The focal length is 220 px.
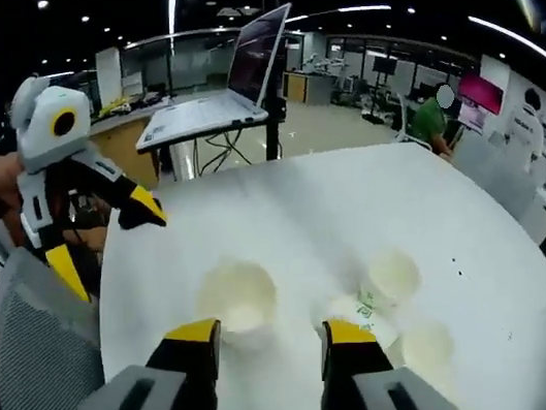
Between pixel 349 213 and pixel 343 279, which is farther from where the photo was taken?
pixel 349 213

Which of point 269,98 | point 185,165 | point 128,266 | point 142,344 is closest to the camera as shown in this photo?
point 142,344

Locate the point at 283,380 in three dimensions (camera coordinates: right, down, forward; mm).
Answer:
(12, 197, 183)

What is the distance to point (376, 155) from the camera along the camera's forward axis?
2.190 ft

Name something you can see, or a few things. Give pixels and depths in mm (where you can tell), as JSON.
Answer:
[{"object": "loose cups", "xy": [392, 278], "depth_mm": 207}, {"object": "grey mesh chair", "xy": [36, 365]}, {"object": "laptop", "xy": [215, 106], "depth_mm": 493}]

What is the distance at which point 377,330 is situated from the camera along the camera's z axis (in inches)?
6.73

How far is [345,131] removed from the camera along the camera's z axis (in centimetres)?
297.6

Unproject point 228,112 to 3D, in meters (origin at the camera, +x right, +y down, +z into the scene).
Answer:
(-0.097, -0.206, 0.439)

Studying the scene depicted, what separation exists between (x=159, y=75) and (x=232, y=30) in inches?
86.49

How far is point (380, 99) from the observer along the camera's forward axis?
13.187 feet

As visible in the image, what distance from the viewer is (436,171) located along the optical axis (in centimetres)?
62.9

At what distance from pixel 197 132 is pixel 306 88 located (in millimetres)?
4343

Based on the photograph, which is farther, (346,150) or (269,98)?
(346,150)

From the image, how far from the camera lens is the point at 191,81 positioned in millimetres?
4625

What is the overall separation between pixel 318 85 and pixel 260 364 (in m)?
4.77

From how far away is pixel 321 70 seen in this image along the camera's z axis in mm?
4262

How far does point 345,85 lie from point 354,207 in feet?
17.64

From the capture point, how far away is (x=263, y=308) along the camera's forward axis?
161 mm
